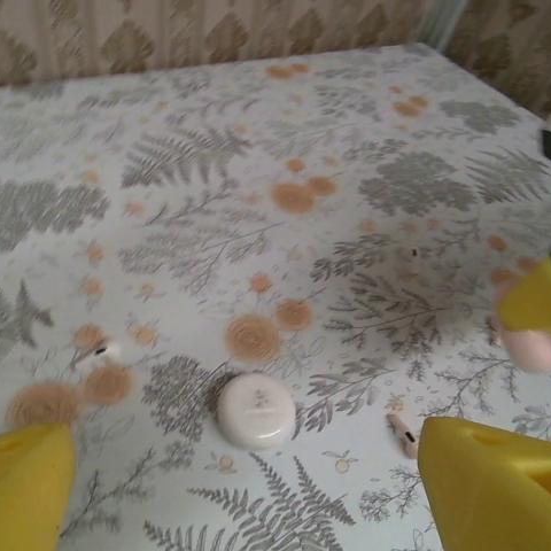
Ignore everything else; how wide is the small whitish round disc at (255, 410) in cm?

Roughly 4.9 centimetres.

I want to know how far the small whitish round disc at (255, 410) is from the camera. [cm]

Roughly 27.3 centimetres.

